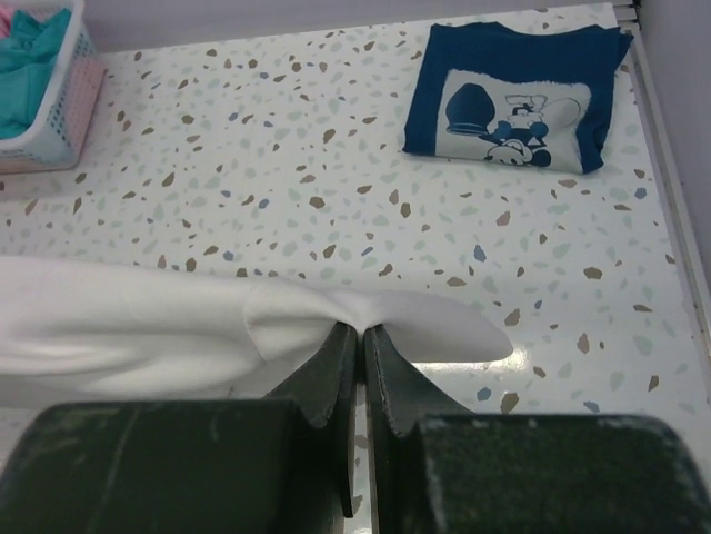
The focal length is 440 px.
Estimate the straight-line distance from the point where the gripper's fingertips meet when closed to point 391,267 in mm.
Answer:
363

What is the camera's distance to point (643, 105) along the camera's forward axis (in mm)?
557

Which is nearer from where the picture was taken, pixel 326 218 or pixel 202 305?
pixel 202 305

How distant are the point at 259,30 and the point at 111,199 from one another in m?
0.344

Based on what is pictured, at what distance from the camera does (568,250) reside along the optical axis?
48.9 centimetres

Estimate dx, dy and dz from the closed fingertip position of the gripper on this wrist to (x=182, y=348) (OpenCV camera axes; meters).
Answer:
(-0.070, 0.011, 0.021)

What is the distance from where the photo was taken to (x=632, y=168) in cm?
51.3

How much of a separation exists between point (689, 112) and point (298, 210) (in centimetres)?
49.0

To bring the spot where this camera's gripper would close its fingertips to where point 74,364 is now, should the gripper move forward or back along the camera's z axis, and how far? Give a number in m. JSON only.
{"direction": "forward", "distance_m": 0.019}

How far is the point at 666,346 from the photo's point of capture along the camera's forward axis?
1.447 feet

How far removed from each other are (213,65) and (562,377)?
0.646 metres

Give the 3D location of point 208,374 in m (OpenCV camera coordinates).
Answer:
(-0.062, 0.040, 0.173)

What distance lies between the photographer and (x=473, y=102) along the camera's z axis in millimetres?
529

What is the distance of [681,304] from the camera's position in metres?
0.454

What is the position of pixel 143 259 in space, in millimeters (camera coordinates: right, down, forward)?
(-284, -18, 559)

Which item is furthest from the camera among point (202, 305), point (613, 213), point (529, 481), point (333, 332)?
point (613, 213)

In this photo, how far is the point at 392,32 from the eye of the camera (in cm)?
63.8

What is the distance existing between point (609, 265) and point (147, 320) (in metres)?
0.472

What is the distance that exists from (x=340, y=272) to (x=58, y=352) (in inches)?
14.23

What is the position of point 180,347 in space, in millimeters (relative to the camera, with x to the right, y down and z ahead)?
(-72, 29, 170)

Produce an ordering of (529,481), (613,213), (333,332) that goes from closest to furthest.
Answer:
(529,481) → (333,332) → (613,213)

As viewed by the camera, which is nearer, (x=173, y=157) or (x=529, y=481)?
(x=529, y=481)

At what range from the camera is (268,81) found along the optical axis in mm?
637

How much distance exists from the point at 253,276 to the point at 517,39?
45.6 centimetres

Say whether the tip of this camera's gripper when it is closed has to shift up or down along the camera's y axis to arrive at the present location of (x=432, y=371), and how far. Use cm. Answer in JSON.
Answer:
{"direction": "down", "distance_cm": 8.5}

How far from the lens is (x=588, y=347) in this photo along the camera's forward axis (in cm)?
45.0

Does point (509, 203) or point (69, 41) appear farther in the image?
point (69, 41)
